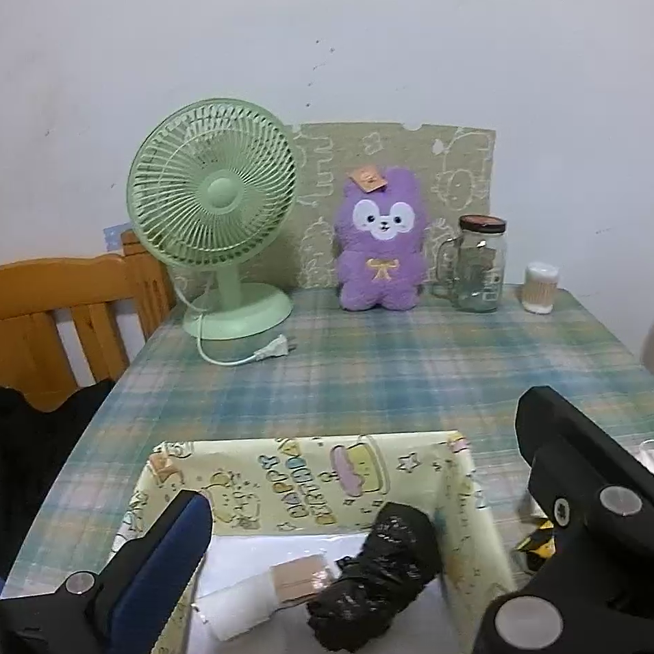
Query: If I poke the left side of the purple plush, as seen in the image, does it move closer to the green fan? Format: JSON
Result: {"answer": "no"}
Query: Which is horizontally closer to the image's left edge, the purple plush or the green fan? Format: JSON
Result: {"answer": "the green fan"}
